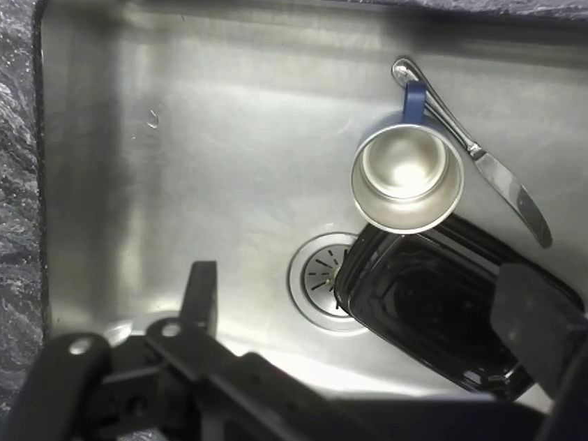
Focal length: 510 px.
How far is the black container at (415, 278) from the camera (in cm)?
48.9
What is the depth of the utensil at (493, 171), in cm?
47.8
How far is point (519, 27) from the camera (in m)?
0.44
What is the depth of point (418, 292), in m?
0.49
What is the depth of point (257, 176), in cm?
53.9
